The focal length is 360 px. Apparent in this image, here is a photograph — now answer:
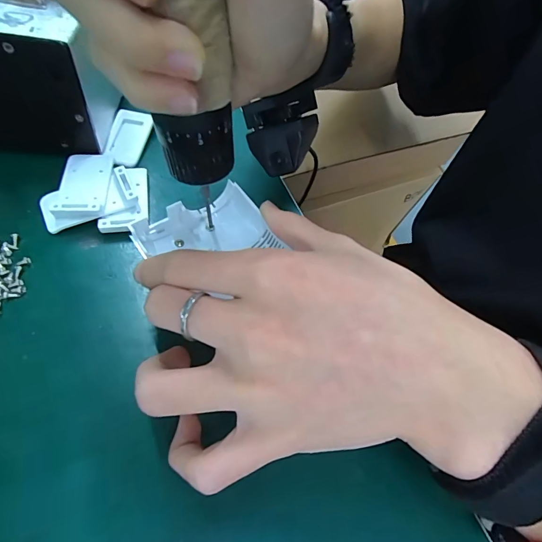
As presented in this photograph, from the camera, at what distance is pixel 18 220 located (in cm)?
21.5

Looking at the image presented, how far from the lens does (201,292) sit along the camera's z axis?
0.474 feet

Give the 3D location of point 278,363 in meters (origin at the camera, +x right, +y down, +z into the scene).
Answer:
(0.002, 0.033, 0.128)

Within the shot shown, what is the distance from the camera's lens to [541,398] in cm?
12.5

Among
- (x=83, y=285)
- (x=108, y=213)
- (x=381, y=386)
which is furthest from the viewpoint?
(x=108, y=213)

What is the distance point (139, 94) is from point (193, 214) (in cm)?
9.6

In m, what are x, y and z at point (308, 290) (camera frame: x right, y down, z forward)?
(0.013, 0.007, 0.130)

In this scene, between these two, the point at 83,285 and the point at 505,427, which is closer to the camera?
the point at 505,427

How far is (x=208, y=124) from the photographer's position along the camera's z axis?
14.6cm

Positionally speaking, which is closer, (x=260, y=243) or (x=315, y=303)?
(x=315, y=303)

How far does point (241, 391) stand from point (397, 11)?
270 mm

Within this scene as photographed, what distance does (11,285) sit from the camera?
191 millimetres

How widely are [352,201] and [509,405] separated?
71.2 cm

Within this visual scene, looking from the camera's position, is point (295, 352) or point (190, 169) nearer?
point (295, 352)

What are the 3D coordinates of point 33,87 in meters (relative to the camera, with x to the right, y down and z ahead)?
(-0.136, -0.105, 0.202)

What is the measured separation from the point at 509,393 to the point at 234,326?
0.097 metres

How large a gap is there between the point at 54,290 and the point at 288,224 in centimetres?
13.2

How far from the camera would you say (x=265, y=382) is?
130 millimetres

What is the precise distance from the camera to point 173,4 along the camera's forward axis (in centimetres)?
10.9

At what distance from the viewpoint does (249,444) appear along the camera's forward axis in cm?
13.6

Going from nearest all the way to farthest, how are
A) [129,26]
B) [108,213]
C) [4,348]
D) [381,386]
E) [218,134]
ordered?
[129,26]
[381,386]
[218,134]
[4,348]
[108,213]

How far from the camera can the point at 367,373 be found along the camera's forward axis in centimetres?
12.7
